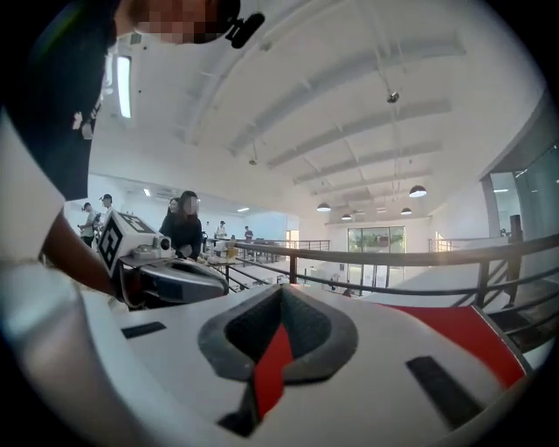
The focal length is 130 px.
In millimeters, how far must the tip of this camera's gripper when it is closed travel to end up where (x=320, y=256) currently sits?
976

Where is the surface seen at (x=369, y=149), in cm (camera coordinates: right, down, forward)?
(283.1, -221.0, 343.3)

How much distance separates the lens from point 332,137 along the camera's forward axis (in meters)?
3.146

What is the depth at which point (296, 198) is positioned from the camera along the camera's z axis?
19.677 feet

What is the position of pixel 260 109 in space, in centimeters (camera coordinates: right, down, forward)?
(-42.8, -239.4, 236.4)

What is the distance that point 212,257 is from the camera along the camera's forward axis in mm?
1684

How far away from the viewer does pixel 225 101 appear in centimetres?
200.6

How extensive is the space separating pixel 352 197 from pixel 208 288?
709.7cm

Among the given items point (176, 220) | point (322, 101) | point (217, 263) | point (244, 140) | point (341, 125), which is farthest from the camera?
point (244, 140)

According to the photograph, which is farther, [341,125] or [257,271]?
[257,271]

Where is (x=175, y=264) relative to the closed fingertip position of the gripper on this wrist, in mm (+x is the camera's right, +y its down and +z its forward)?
(-151, 15, 54)

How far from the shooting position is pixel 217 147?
11.551 feet

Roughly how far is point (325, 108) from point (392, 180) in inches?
162.95

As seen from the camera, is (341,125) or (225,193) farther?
(225,193)

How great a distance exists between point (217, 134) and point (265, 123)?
129.8 centimetres

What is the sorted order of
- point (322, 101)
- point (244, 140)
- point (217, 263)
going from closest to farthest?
point (217, 263) < point (322, 101) < point (244, 140)

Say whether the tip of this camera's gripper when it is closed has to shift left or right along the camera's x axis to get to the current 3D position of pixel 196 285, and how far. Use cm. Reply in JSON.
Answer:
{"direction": "left", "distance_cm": 8.4}

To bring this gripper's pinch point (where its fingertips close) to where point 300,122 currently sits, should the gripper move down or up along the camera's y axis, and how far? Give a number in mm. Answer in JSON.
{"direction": "up", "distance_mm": 2461}

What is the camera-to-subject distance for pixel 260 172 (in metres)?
4.673

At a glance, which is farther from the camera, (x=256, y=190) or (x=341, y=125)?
(x=256, y=190)

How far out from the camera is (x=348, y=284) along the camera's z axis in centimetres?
84.6

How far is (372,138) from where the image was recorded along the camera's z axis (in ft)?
9.639

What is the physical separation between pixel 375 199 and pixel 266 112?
630.4 centimetres

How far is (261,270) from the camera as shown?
4311mm

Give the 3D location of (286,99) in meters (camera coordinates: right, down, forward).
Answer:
(0.135, -2.431, 2.132)

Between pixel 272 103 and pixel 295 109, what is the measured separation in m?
0.526

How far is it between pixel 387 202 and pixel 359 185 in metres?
2.010
